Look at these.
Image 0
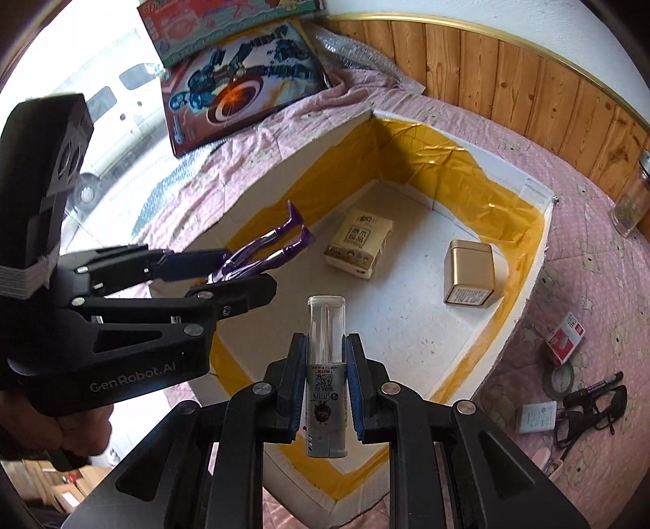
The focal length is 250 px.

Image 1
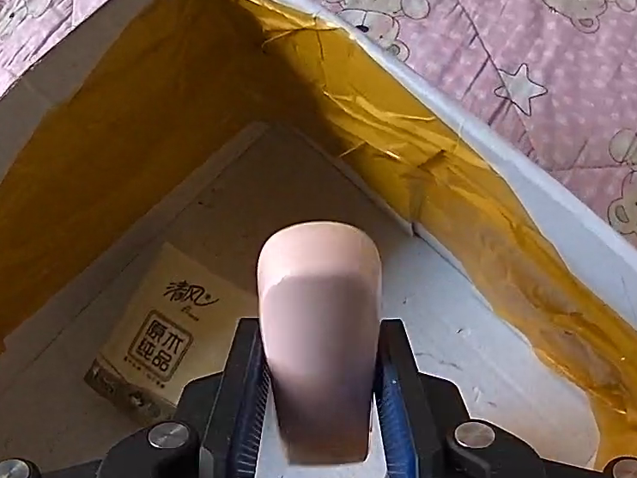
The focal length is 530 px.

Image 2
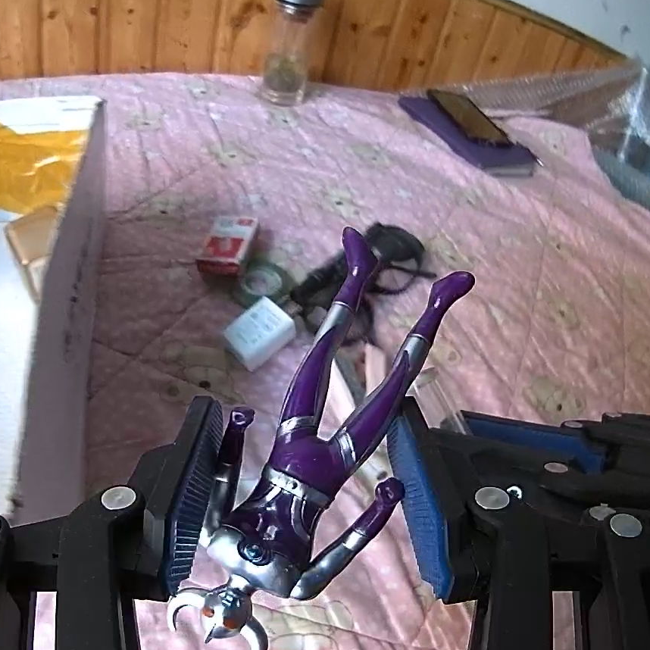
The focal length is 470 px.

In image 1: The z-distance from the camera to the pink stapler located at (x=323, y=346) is 0.099 meters.
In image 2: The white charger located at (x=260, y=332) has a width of 0.046 meters.
